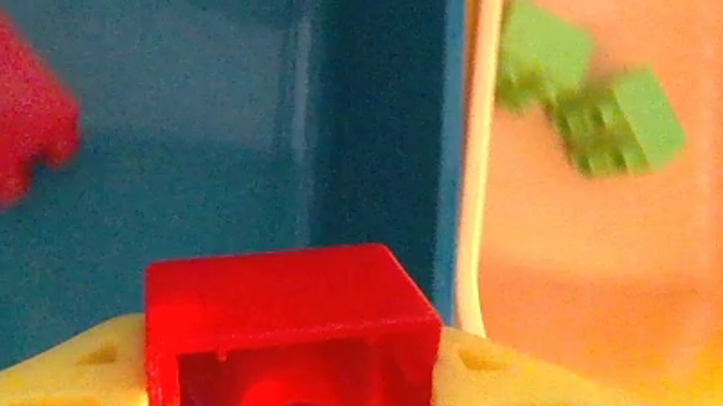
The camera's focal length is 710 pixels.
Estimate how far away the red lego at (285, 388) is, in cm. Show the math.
Physical size ≈ 2.9 cm
Opposite edges: (148, 388), (432, 388)
Size in pixels = 432 - 148 = 284 px
Depth = focal length × physical size / size in pixels = 710 × 2.9 / 284 = 7.2 cm
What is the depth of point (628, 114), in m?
0.228
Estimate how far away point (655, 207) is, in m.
0.267
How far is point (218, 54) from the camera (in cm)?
21.9
